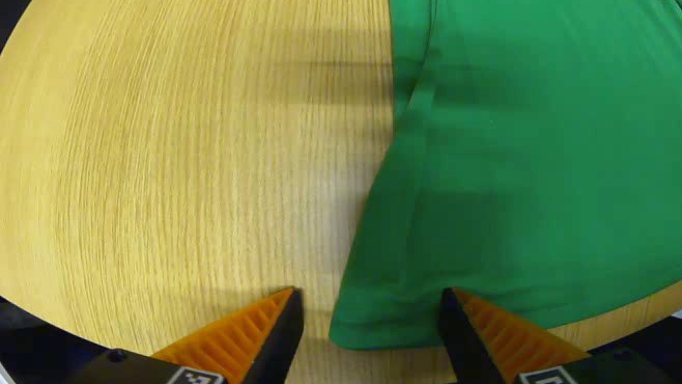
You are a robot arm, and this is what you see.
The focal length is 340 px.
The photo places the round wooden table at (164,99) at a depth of 15.0 cm.
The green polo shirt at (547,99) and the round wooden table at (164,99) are 19.5 cm apart.
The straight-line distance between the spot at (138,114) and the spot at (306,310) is 13.9 cm.
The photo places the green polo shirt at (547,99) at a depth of 13.2 cm.
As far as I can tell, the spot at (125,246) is 14.2 cm from the camera.
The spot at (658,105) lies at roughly 12.4 cm from the camera.
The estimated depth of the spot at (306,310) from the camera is 13.4 cm.
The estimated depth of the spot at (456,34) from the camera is 14.1 cm.
